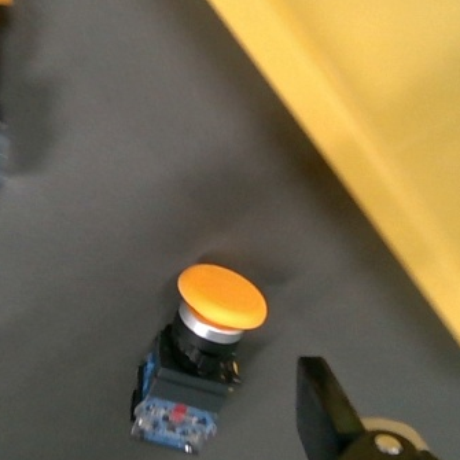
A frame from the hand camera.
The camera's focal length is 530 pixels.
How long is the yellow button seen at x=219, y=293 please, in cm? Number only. 3.8
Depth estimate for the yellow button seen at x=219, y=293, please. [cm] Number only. 21.8
